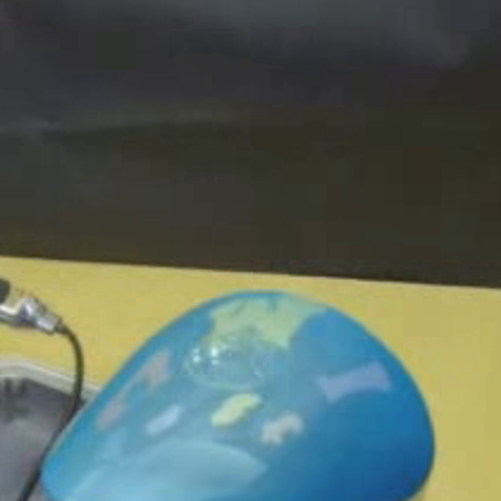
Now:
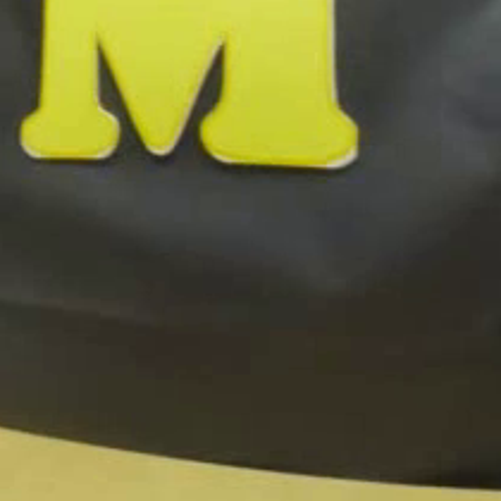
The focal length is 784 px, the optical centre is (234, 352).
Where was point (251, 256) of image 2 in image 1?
[360, 42]
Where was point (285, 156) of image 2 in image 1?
out of view
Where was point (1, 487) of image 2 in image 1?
[121, 317]
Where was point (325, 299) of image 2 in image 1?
[449, 82]
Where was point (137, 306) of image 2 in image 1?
[247, 111]
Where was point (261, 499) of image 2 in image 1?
[401, 311]
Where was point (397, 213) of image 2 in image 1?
out of view
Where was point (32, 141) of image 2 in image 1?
out of view
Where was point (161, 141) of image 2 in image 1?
out of view
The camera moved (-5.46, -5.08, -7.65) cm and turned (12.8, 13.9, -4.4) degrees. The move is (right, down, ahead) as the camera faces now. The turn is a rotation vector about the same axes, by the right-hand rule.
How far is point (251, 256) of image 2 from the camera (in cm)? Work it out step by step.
Same point in image 1: (360, 42)
Lens distortion: too large to triangulate
Estimated depth ≈ 81.9 cm
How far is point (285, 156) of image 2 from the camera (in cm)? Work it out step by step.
Same point in image 1: out of view, so can't triangulate
Estimated depth ≈ 77.6 cm
